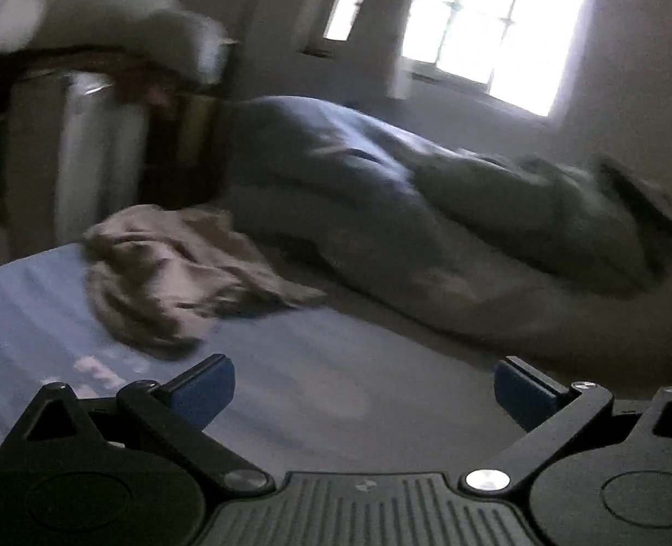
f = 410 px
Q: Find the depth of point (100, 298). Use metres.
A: Somewhere near 0.518 metres.
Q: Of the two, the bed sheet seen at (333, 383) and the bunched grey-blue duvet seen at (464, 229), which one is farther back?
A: The bunched grey-blue duvet.
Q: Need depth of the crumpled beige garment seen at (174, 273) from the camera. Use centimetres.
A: I'd say 53.9 centimetres.
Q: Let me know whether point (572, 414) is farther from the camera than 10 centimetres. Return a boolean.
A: false
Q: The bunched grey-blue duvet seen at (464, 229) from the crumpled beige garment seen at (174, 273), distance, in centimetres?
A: My estimate is 52.3 centimetres.
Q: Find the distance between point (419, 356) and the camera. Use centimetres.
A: I'd estimate 62.8 centimetres.
